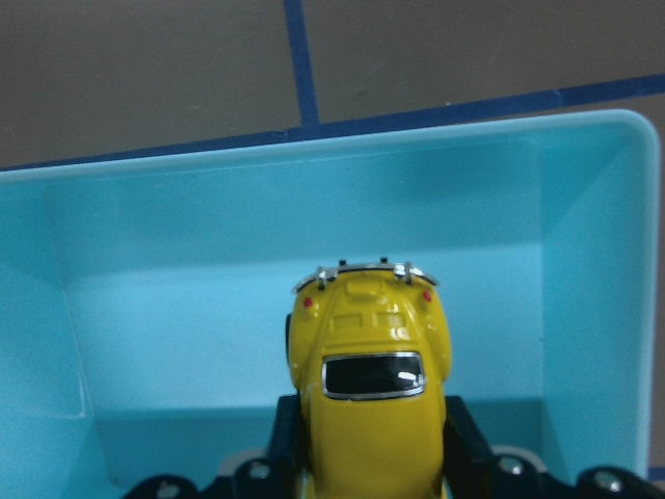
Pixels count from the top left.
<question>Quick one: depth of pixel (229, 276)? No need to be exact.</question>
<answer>It's roughly 30 centimetres from the lens.</answer>
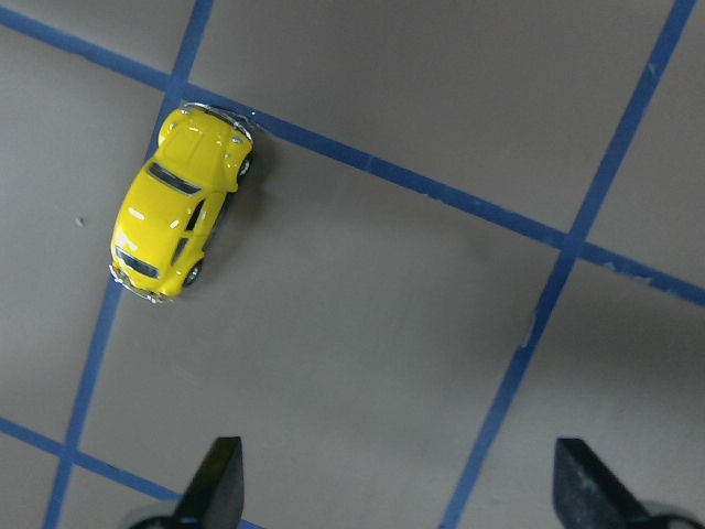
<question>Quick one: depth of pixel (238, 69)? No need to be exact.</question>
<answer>It's roughly 29 centimetres from the lens.</answer>
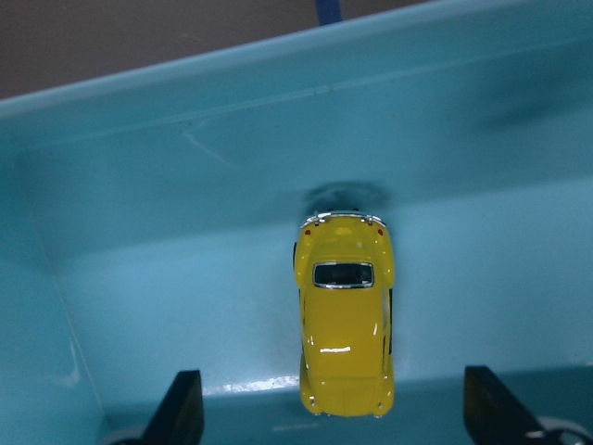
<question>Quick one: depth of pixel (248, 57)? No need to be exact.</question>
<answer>It's roughly 10 centimetres from the lens.</answer>
